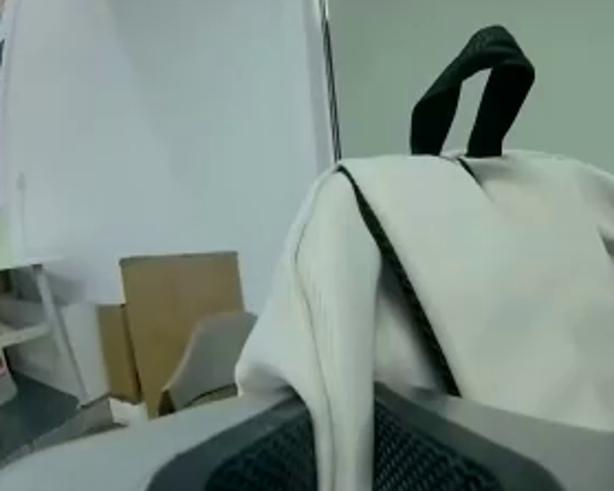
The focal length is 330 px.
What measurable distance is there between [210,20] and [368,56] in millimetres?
677

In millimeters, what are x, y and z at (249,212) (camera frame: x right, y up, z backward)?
(-216, 123, -1240)

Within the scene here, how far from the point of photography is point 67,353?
1410 mm

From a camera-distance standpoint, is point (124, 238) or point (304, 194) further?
point (124, 238)

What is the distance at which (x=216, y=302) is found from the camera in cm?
131.1

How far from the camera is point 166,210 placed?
54.19 inches

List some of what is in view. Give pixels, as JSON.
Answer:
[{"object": "backpack", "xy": [518, 291]}]

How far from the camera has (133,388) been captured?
4.969 ft

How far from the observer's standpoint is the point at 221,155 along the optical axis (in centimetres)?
125.2

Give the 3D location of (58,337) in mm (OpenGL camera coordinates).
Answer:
(-1177, -444, -1384)

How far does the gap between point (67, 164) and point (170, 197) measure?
0.802 metres

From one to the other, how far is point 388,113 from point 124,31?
1341 mm

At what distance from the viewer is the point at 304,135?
1093mm

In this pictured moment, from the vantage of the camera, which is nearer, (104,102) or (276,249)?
(276,249)

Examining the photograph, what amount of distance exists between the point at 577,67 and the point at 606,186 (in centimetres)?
131.9

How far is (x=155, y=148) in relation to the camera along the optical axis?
1.362 m

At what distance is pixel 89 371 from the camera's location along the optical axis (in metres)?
1.515
